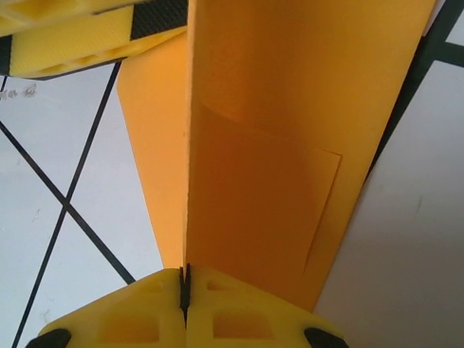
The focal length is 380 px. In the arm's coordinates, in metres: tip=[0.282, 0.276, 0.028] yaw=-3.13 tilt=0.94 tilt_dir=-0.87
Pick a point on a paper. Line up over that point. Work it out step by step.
Paper: pixel (283, 63)
Going straight down, the gripper lands at: (226, 282)
Gap right in the image ≈ 0.026 m
Gap up in the image ≈ 0.056 m
Image right, in the arm's axes = (cos(yaw), sin(yaw)) = (cos(-3.13), sin(-3.13)) = (-1.000, -0.012)
Image up, in the arm's axes = (-sin(yaw), cos(yaw)) = (0.012, -1.000)
Move = gap right × image right + gap up × image up = 0.026 × (-1.000, -0.012) + 0.056 × (0.012, -1.000) = (-0.025, -0.056) m
New position = tip + move = (0.282, 0.276) + (-0.025, -0.056) = (0.257, 0.220) m
Distance to move = √((-0.025)² + (-0.056)²) = 0.061 m
Lined up to begin with (within 0.02 m)? 0.061 ≥ 0.02, so no
